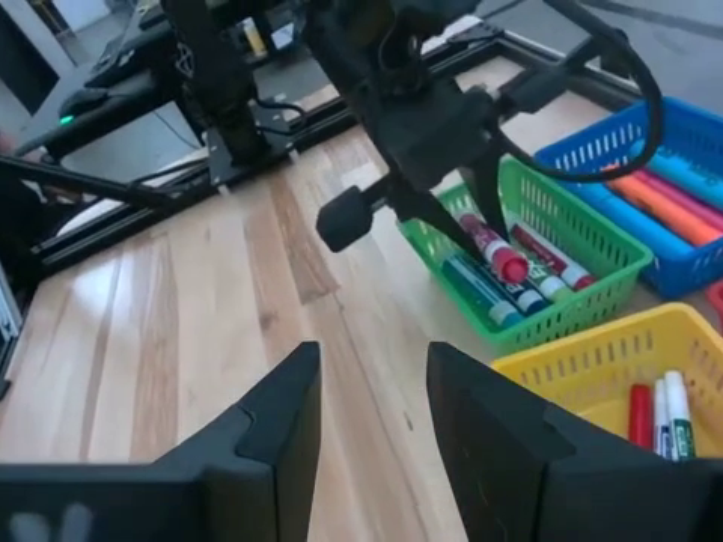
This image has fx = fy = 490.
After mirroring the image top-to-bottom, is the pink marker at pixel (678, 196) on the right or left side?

right

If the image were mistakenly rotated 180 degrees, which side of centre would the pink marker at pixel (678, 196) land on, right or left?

left

